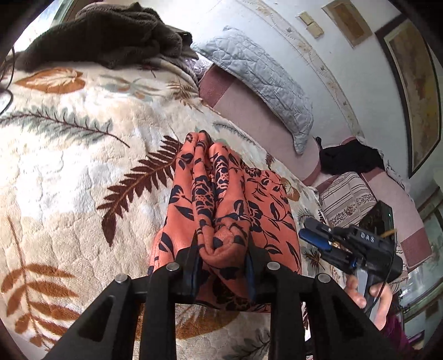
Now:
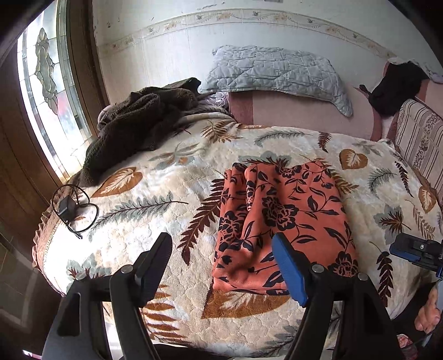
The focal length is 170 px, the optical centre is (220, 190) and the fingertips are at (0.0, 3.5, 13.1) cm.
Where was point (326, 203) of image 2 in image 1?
[286, 216]
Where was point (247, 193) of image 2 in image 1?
[217, 168]
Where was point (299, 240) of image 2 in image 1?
[269, 249]
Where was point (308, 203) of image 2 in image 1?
[270, 209]
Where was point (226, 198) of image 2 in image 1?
[187, 163]
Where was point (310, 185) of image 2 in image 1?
[271, 192]
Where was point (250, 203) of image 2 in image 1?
[226, 180]
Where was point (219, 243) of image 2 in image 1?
[173, 221]
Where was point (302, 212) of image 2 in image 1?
[266, 218]
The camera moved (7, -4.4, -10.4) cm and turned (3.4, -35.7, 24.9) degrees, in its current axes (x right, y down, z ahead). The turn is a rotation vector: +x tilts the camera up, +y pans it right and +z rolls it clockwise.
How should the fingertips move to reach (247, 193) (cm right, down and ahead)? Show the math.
Same point in image 1: (217, 168)
Lens distortion: small
With the camera's turn undone = (217, 168) rotated by (-3.4, 35.7, -24.9) degrees = (323, 153)
Parallax in x = 323 − 247 = 76 px
Pixels from centre = 323 − 220 = 103 px
Depth = (focal length × move right − pixels from centre × move ahead) / parallax = (170 × 7 − 103 × (-10.4)) / 76 = (1190 − (-1071.2)) / 76 = 2261.2 / 76 = 29.8 cm
Right of the camera = (x − centre x) × depth / focal length = (247 − 220) × 29.8 / 170 = 4.7 cm
Down from the camera = (y − centre y) × depth / focal length = (193 − 190) × 29.8 / 170 = 0.5 cm
Offset = (right, down, depth) − fingertips = (4.7, 0.5, 29.8) − (0.0, 3.5, 13.1) = (4.7, -3.0, 16.7) cm
Between the fingers? no
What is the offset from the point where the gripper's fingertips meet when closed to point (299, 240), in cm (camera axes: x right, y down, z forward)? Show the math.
Same point in image 1: (269, 249)
Lens distortion: significant, but it mostly cancels in the depth
With the camera's turn undone = (269, 249) rotated by (-3.4, 35.7, -24.9) degrees = (484, 225)
Parallax in x = 484 − 299 = 185 px
Pixels from centre = 484 − 220 = 264 px
Depth = (focal length × move right − pixels from centre × move ahead) / parallax = (170 × 7 − 264 × (-10.4)) / 185 = (1190 − (-2745.6)) / 185 = 3935.6 / 185 = 21.3 cm
Right of the camera ≈ 11.1 cm
Down from the camera ≈ 7.0 cm
Offset = (right, down, depth) − fingertips = (11.1, 7.0, 21.3) − (0.0, 3.5, 13.1) = (11.1, 3.5, 8.2) cm
Between the fingers? no
